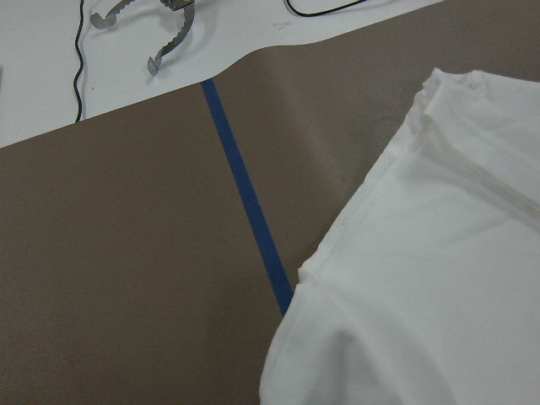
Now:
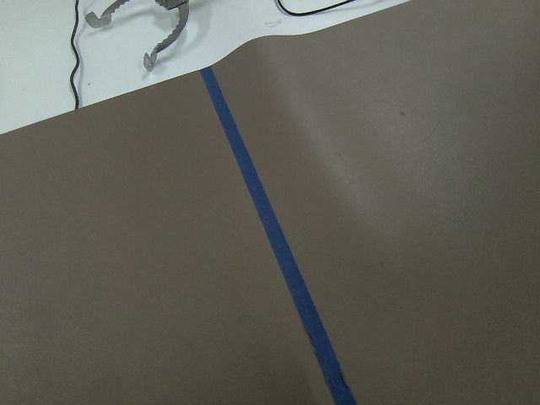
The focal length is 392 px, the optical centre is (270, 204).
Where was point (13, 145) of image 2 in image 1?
[10, 161]
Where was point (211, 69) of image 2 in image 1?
[212, 82]
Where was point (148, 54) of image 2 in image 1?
[153, 58]
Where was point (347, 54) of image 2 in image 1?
[355, 66]
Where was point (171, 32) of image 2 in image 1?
[176, 34]
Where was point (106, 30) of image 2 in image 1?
[111, 32]
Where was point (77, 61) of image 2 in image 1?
[81, 64]
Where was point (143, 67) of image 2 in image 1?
[148, 72]
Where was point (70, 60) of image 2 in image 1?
[74, 63]
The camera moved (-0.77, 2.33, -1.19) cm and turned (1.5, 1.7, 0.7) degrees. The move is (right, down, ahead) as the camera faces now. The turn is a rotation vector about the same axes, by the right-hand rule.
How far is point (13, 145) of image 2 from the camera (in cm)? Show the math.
In image 1: (10, 161)
Lens distortion: small
With the camera's turn undone = (10, 161) rotated by (-1.5, -1.7, -0.7) degrees = (-7, 174)
Parallax in y = 174 - 145 = 29 px
Pixels from centre = 174 - 204 = -30 px
Depth = (focal length * move down - pixels from centre * move ahead) / parallax = (392 * 2.33 - (-30) * (-1.19)) / 29 = (913.36 - 35.7) / 29 = 877.66 / 29 = 30.3 cm
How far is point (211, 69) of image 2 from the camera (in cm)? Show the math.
In image 1: (212, 82)
Lens distortion: small
With the camera's turn undone = (212, 82) rotated by (-1.5, -1.7, -0.7) degrees = (199, 93)
Parallax in y = 93 - 69 = 24 px
Pixels from centre = 93 - 204 = -111 px
Depth = (focal length * move down - pixels from centre * move ahead) / parallax = (392 * 2.33 - (-111) * (-1.19)) / 24 = (913.36 - 132.09) / 24 = 781.27 / 24 = 32.6 cm
